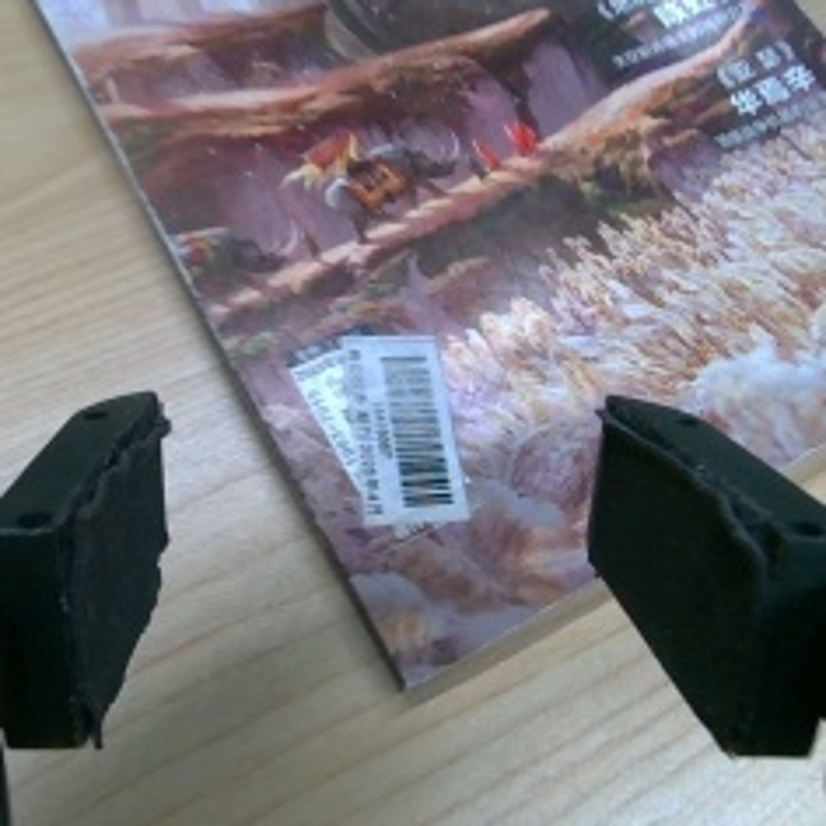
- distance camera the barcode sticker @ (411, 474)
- 14.1 cm.
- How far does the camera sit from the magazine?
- 17.4 cm.
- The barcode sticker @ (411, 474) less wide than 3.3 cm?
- Yes.
